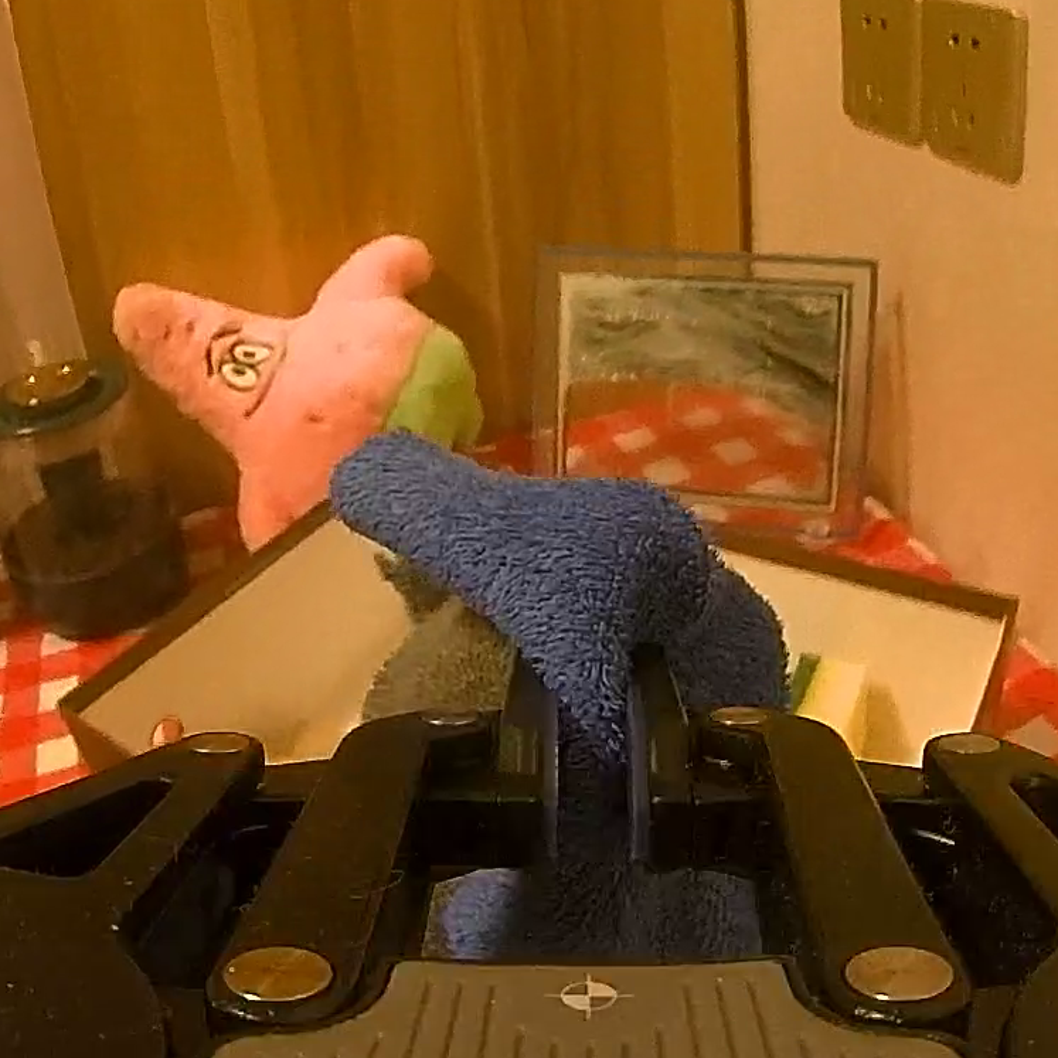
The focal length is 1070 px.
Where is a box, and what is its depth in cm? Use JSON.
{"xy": [278, 652], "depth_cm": 51.6}
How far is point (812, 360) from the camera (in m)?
0.631
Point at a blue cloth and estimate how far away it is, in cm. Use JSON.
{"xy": [585, 570], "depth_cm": 11.9}
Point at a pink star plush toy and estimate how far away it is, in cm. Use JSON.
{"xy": [286, 390], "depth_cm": 62.9}
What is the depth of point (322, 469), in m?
0.627
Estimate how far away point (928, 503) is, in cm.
64.7
